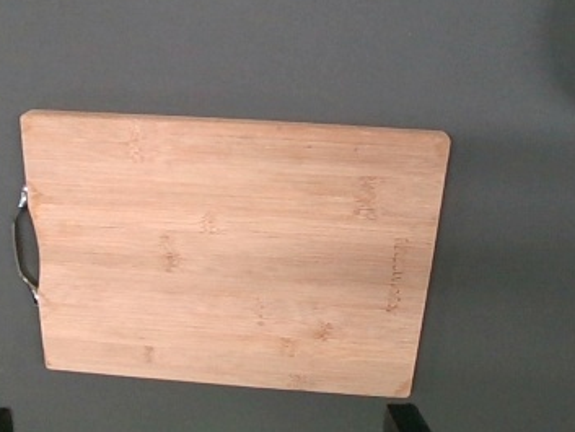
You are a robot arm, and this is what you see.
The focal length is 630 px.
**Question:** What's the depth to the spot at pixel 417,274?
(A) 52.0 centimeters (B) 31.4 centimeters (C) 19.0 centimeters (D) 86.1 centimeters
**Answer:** A

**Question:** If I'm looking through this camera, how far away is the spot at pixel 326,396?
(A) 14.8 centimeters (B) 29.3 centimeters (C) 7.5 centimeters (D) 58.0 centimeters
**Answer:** D

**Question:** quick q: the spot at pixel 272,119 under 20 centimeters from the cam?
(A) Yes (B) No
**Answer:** B

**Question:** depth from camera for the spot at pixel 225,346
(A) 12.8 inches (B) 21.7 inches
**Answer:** B

